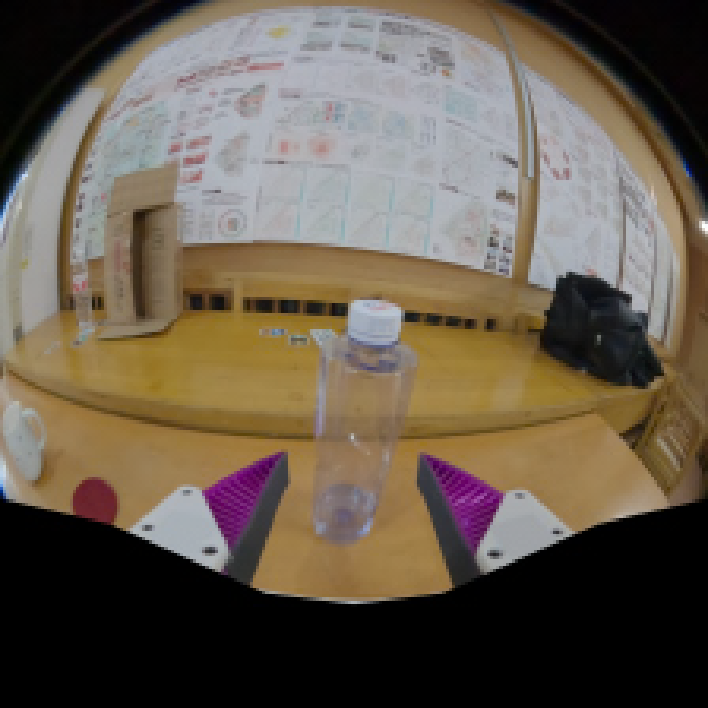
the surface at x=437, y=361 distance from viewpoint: 563 millimeters
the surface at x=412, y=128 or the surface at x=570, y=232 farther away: the surface at x=570, y=232
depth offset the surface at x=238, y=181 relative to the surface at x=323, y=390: 434 millimeters
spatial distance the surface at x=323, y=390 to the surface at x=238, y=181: 723 millimeters
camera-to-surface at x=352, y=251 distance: 740 millimeters
